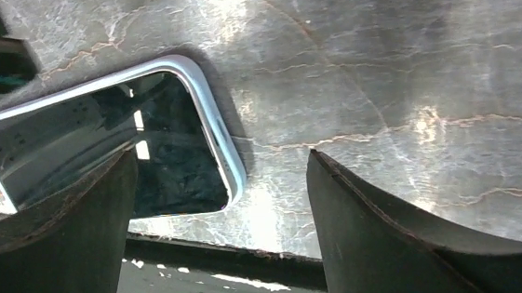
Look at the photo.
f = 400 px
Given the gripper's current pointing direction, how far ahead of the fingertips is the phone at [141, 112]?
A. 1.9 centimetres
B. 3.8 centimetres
B. 3.8 centimetres
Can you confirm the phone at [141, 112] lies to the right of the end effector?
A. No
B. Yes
A. No
